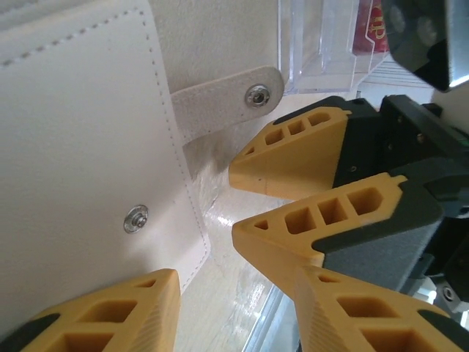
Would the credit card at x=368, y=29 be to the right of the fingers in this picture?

Yes

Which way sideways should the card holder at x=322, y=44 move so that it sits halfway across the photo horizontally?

Left

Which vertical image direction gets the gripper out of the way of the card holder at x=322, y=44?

Down

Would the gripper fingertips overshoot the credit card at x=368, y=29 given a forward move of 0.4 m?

Yes

